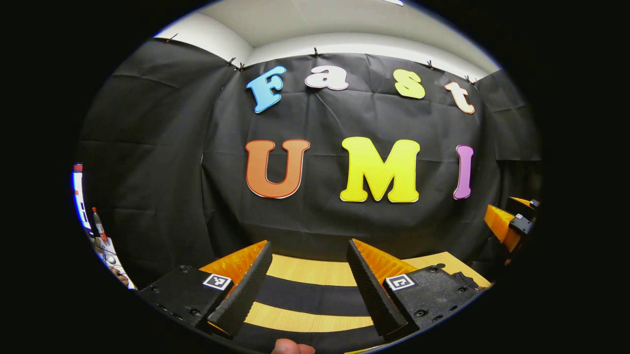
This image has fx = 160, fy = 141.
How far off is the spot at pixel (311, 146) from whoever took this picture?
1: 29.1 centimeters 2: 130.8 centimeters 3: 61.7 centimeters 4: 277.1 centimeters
3
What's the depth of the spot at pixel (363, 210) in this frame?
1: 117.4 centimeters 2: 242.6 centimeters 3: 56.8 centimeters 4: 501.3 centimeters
3
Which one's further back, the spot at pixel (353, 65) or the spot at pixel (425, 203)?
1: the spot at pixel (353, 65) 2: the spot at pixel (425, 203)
1
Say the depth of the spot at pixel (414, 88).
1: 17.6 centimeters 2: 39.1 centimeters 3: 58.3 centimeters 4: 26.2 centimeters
3
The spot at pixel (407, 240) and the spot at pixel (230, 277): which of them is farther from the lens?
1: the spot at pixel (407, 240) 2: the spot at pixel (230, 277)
1
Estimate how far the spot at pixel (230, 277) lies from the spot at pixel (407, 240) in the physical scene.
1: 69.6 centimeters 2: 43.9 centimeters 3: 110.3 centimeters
1
